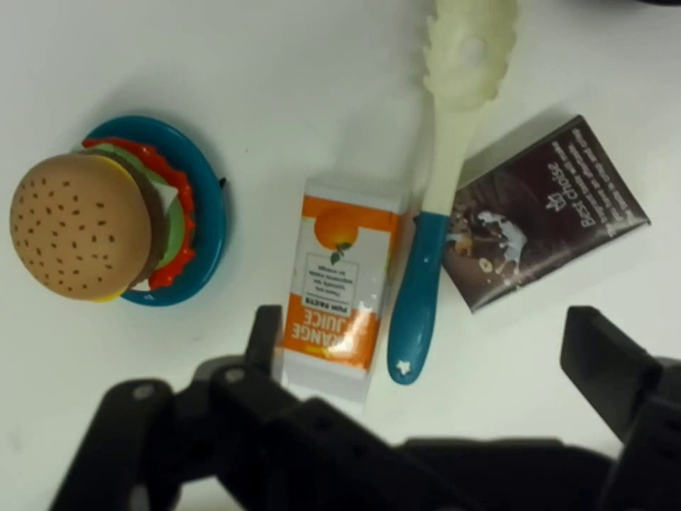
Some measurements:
The spot at (377, 73) — depth in cm?
About 22.8 centimeters.
Depth reading at the orange juice pack in cm?
About 20.3 centimeters.
Point to the toy burger.
(80, 227)
Give me the range from the camera to the spot at (577, 451). Report lengths in cm.
About 9.7 centimeters.
